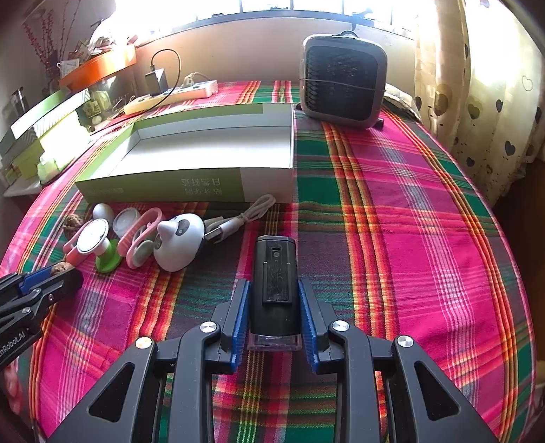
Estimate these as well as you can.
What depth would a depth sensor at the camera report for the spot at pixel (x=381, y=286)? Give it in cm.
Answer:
12.6
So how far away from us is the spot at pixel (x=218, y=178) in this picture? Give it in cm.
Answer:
15.8
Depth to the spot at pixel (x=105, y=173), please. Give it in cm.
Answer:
21.7
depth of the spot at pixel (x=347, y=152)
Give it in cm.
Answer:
23.0
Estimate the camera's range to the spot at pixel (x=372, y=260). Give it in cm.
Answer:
13.9
